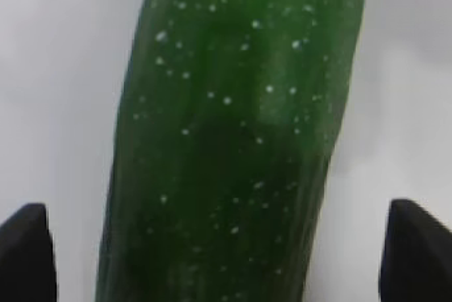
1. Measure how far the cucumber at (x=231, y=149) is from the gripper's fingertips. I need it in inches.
0.7in
